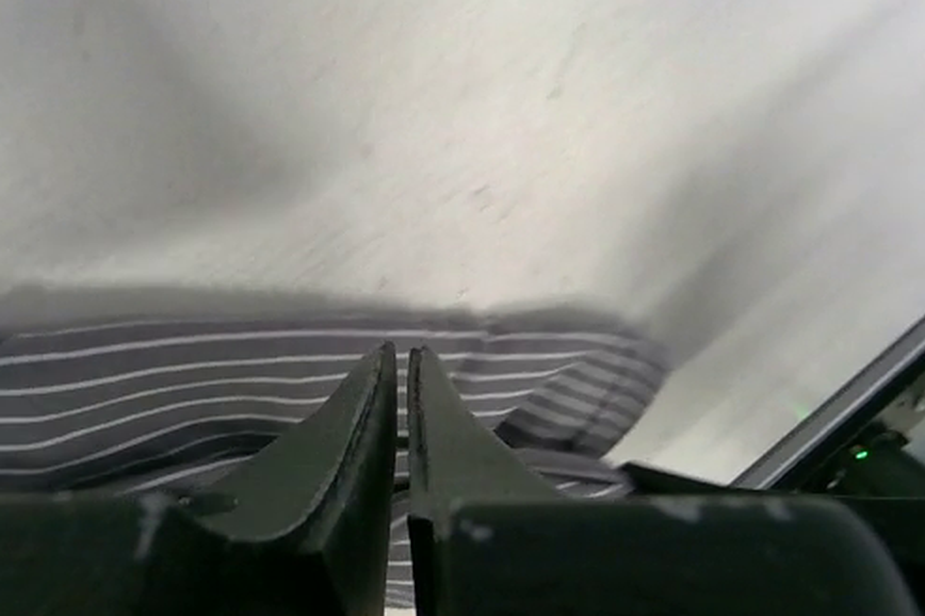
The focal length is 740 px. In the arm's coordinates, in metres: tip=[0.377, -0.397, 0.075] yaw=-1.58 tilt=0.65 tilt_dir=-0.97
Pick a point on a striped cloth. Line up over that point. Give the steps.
Striped cloth: pixel (130, 405)
Spot straight below the gripper: (302, 247)
Gap right in the picture ≈ -0.049 m
Gap up in the picture ≈ -0.027 m
Picture right, in the arm's axes = (cos(yaw), sin(yaw)) = (cos(-1.58), sin(-1.58)) = (-0.009, -1.000)
Picture up, in the arm's axes = (-sin(yaw), cos(yaw)) = (1.000, -0.009)
Move = gap right · picture right + gap up · picture up = -0.049 · (-0.009, -1.000) + (-0.027) · (1.000, -0.009) = (-0.027, 0.049) m
Target = tip + move = (0.377, -0.397) + (-0.027, 0.049) = (0.350, -0.348) m
Length of the move = √((-0.027)² + 0.049²) = 0.056 m
Lined up before moving (within 0.02 m)? 0.056 ≥ 0.02, so no
